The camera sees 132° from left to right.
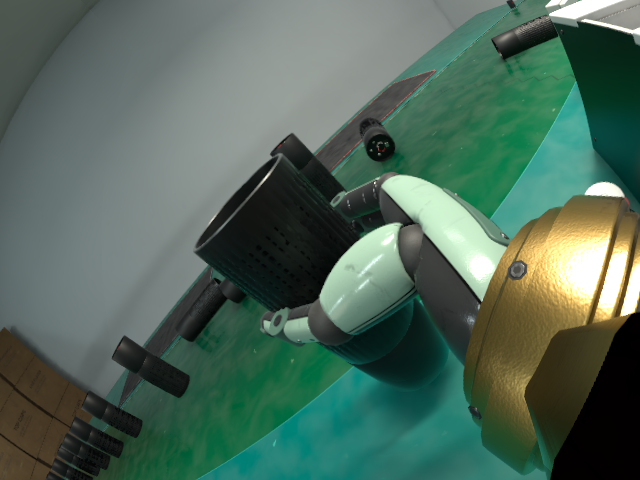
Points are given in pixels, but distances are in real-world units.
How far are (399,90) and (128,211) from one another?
2047mm

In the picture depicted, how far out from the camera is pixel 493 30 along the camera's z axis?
2.132ft

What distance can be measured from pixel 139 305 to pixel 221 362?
7.115ft

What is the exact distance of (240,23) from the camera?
1.614 metres

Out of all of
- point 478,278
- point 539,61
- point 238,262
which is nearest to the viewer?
point 478,278

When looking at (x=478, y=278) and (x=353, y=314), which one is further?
(x=353, y=314)

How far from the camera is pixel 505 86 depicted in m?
0.389

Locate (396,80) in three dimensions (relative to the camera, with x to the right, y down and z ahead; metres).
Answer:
(0.315, -0.656, 0.986)

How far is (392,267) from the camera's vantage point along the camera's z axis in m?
0.076

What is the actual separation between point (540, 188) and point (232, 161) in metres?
2.021

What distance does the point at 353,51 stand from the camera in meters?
1.925

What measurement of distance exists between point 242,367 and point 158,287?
209.7cm

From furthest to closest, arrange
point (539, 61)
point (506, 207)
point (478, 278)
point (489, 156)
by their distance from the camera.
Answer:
point (539, 61)
point (489, 156)
point (506, 207)
point (478, 278)

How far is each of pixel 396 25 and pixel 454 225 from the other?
9.066 feet

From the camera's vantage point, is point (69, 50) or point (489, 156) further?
point (69, 50)

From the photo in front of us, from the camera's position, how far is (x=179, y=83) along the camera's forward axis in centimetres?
164.6

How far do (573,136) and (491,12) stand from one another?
1.288 metres

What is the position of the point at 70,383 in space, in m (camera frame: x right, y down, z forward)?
(-2.755, 1.585, 1.889)

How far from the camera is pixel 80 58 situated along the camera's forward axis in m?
1.275

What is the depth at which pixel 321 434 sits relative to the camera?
221 millimetres

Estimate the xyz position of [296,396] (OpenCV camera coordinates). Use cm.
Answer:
(-2.7, 17.8, 28.2)

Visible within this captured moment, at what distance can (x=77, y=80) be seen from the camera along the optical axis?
4.376 feet
